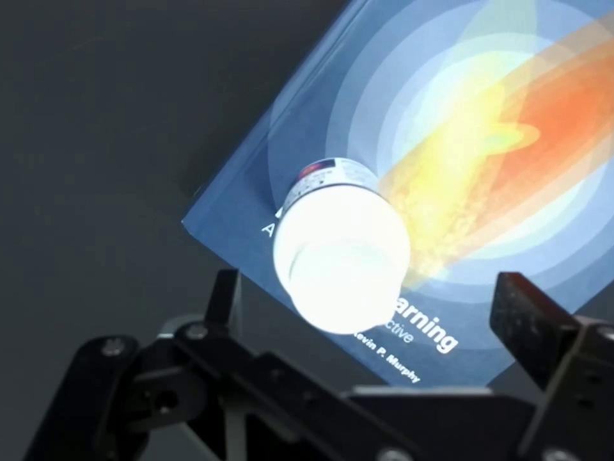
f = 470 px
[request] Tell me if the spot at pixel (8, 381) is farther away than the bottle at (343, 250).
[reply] Yes
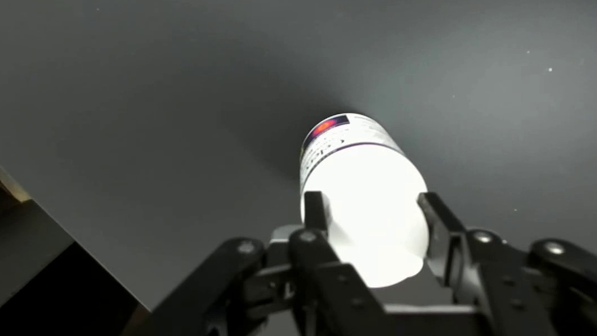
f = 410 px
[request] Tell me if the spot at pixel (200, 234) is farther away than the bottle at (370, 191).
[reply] Yes
